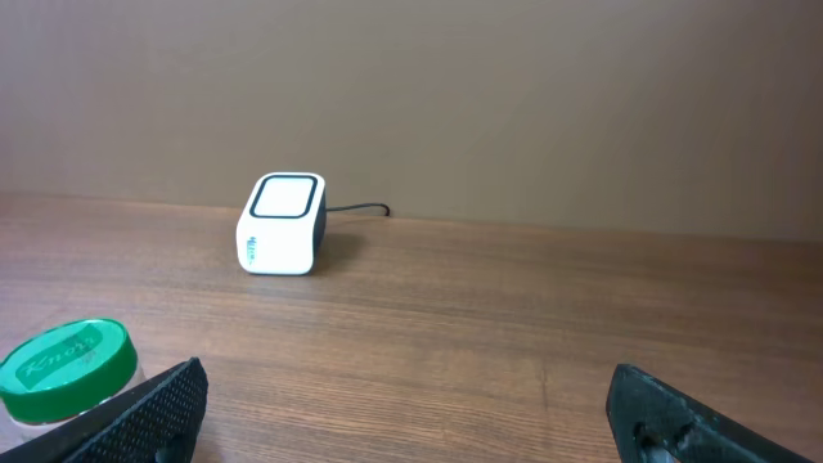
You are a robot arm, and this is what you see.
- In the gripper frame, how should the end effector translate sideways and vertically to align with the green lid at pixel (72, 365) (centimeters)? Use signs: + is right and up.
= -19.7, -10.2
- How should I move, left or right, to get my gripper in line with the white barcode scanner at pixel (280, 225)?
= left
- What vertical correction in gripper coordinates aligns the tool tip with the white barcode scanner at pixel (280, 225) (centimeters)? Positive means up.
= -12.3
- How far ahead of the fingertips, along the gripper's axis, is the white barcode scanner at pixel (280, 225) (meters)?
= 0.364
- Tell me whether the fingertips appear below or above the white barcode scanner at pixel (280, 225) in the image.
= below
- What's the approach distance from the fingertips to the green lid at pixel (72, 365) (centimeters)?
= 11.4
